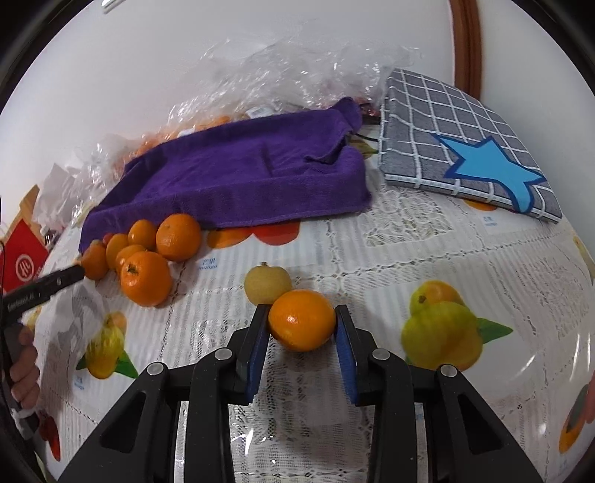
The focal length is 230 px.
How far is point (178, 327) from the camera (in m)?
0.135
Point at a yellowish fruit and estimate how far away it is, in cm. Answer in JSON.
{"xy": [267, 282], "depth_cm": 12.2}
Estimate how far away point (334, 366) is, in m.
0.109
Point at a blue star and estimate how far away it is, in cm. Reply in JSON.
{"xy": [457, 144], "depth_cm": 21.4}
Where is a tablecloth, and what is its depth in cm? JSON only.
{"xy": [372, 260], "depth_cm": 15.1}
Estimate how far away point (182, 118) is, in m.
0.372
